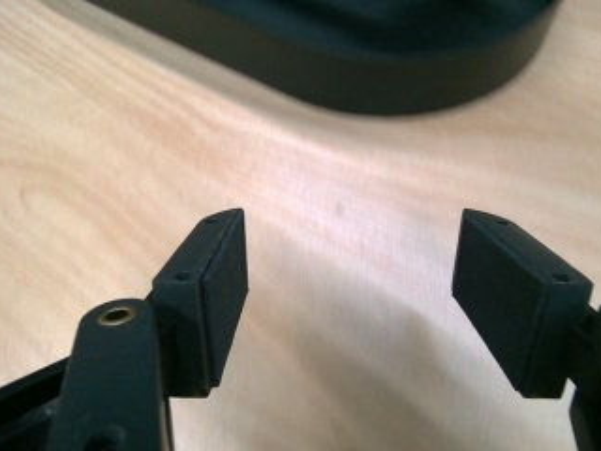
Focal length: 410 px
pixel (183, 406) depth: 0.118 m.
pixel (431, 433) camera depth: 0.109 m.
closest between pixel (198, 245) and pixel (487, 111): Pixel (198, 245).
